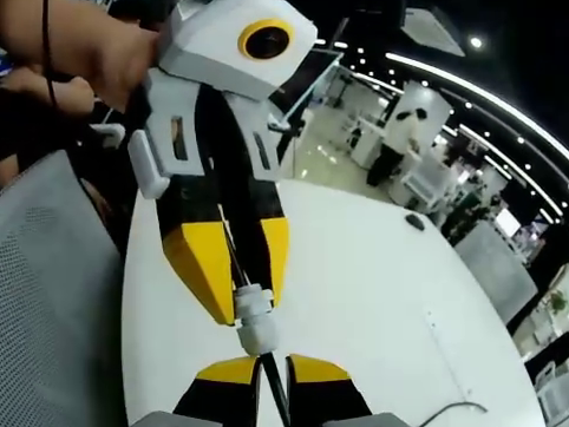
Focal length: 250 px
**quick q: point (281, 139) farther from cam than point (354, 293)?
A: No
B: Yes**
B

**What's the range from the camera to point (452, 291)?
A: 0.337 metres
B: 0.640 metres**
B

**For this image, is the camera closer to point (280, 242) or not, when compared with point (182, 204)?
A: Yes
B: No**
B

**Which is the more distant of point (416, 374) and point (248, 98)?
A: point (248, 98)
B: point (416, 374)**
B

